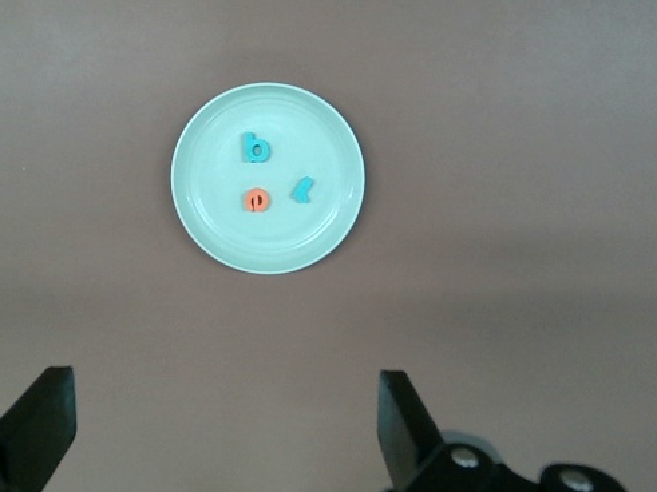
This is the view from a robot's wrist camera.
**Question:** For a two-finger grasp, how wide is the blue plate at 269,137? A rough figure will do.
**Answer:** 0.20 meters or so.

